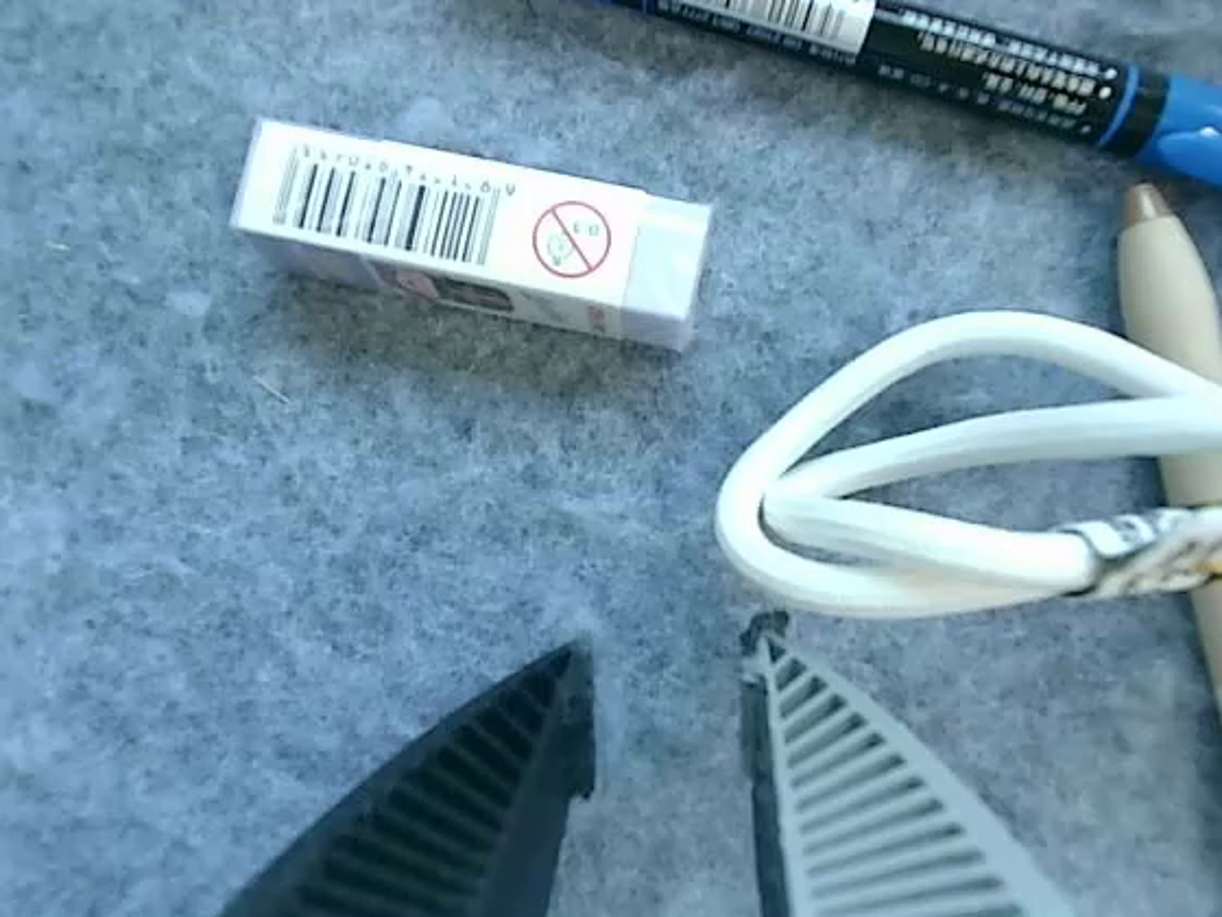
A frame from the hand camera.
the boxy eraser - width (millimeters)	19
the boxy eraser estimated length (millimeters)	59
